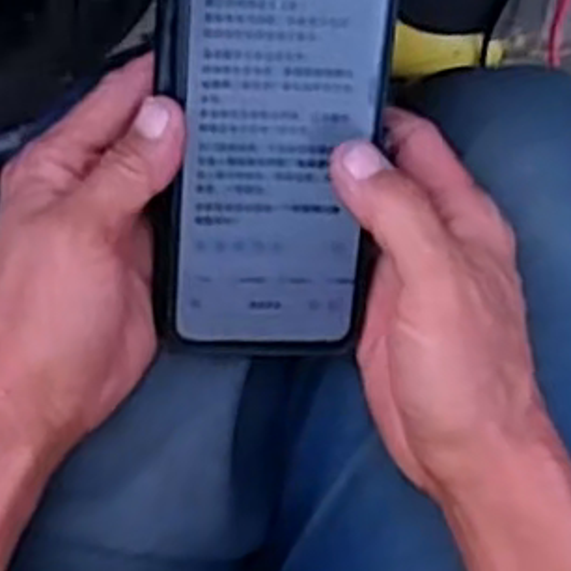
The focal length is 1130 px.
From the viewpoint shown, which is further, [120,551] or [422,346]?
[120,551]

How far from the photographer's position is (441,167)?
0.422 metres

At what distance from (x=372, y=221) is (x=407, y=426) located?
74 mm

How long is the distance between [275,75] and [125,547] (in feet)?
0.640

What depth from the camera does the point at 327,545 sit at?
49.5cm

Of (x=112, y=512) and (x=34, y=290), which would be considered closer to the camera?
(x=34, y=290)

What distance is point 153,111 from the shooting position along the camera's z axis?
40.4 centimetres

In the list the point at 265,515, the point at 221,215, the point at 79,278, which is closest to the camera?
the point at 79,278

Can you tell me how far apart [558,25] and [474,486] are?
287 mm

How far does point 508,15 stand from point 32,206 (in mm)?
290

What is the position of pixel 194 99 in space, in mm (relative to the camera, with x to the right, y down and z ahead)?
(-33, -67, 408)

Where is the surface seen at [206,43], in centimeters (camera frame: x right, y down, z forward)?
(-2.8, -8.5, 40.1)

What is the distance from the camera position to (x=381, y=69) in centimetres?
41.3

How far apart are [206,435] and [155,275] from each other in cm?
6.9

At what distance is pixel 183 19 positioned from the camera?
399 millimetres

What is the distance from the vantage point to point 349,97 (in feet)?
1.366

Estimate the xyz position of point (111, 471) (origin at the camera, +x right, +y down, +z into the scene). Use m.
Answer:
(-0.070, 0.074, 0.445)

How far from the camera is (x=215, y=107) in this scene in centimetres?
41.1

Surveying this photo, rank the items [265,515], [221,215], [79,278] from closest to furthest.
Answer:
[79,278], [221,215], [265,515]

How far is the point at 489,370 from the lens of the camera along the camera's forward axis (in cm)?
38.8

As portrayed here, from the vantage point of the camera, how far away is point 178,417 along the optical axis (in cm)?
45.2

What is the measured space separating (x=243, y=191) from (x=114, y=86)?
6.1cm

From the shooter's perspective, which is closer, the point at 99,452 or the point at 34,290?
the point at 34,290
